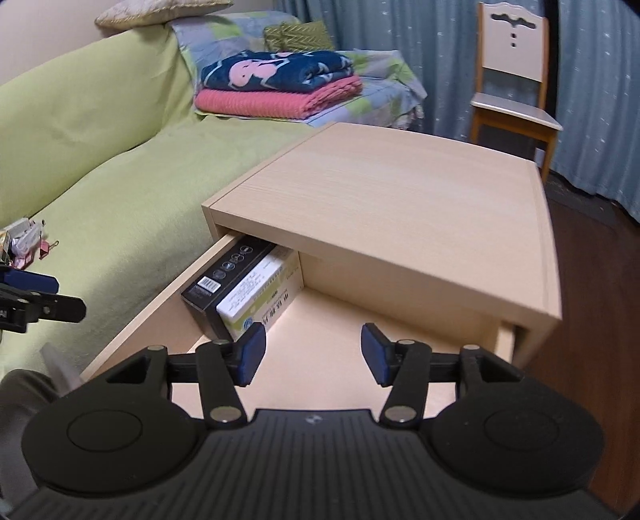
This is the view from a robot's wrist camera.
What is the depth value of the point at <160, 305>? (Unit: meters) 0.281
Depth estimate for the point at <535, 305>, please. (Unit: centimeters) 19.0
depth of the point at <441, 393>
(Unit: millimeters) 251
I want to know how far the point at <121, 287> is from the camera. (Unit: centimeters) 41.7
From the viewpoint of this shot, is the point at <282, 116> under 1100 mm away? Yes
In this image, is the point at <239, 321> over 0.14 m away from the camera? Yes
